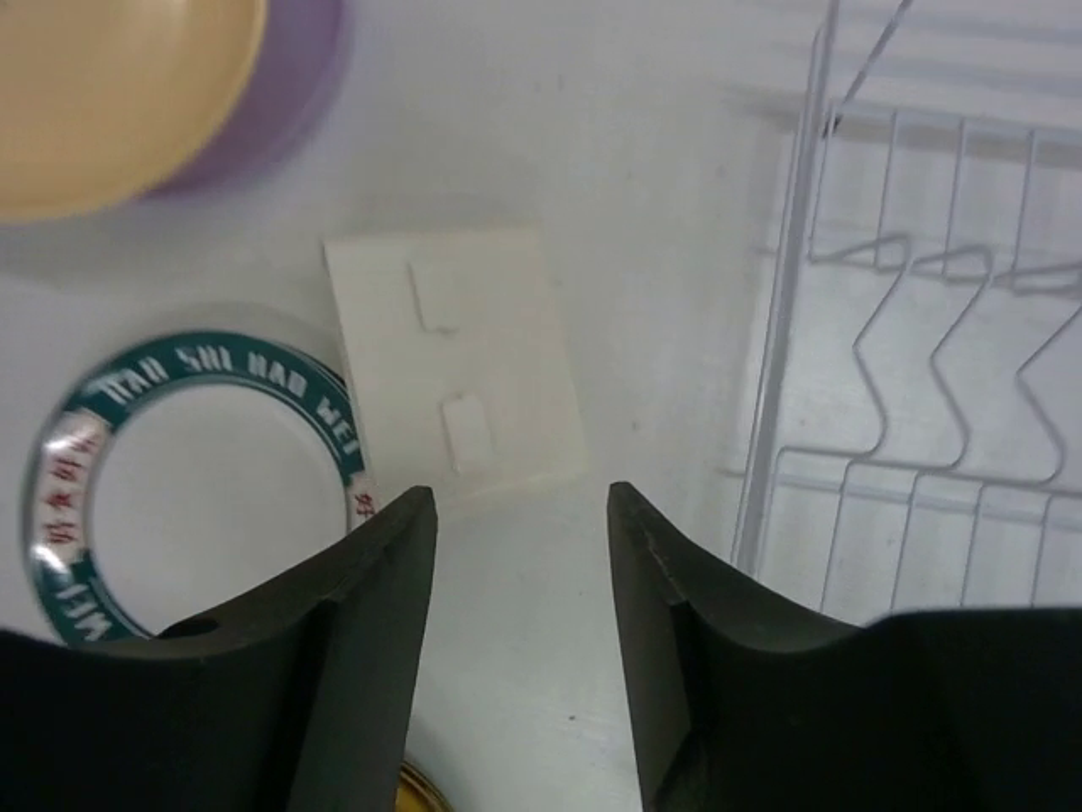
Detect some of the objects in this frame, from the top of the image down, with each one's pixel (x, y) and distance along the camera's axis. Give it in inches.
purple bowl: [298, 73], 13.5 in
white square plastic plate: [455, 354], 10.9 in
white wire dish rack: [917, 432], 12.7 in
white plate with green rim: [185, 472], 12.9 in

